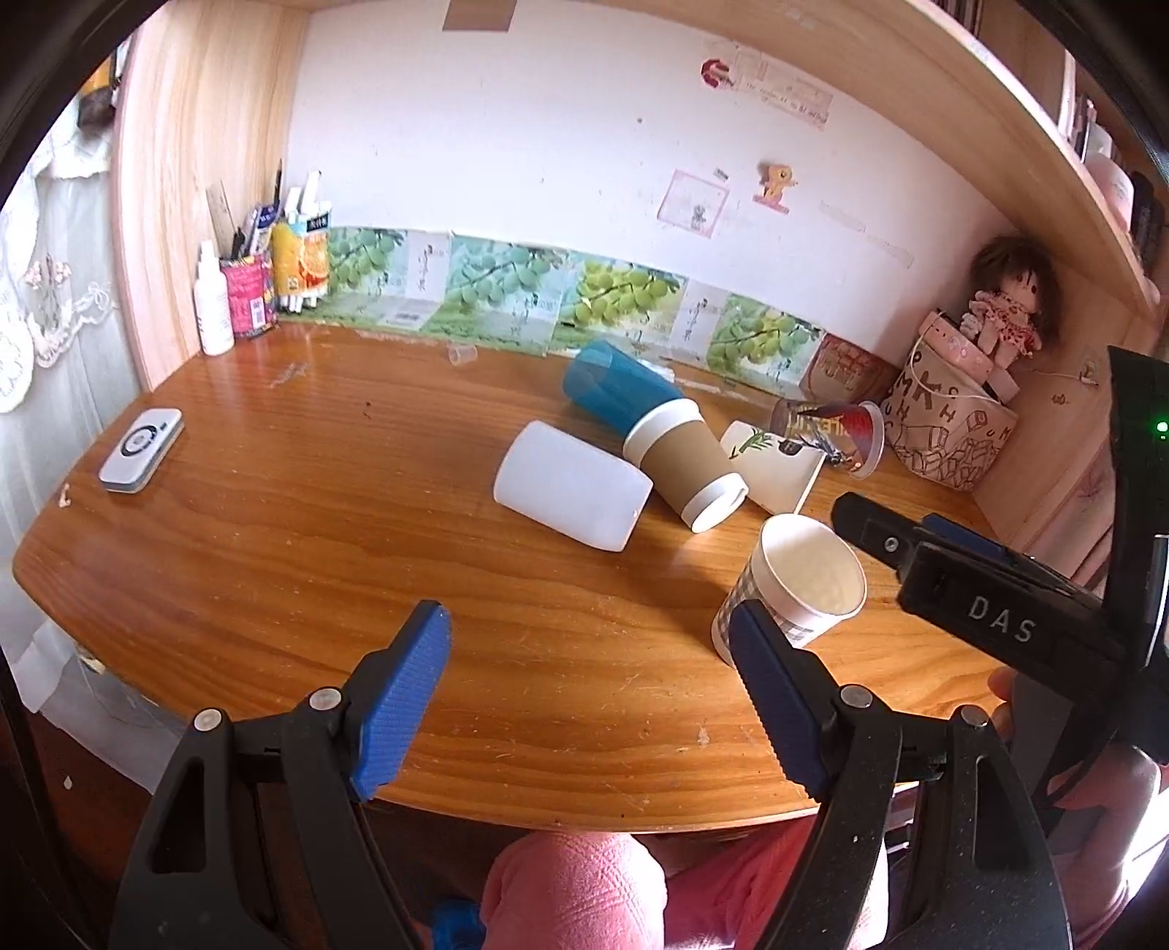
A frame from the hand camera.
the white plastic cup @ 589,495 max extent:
89 millimeters
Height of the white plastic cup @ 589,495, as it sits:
56 millimeters
